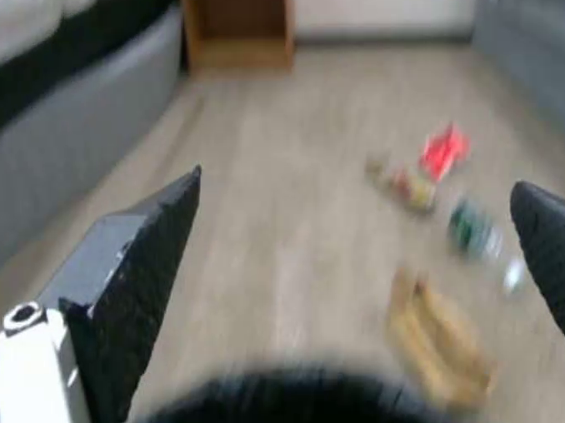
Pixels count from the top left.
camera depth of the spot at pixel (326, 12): 1818 millimetres
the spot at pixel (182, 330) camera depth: 665 millimetres
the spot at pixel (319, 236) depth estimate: 820 millimetres
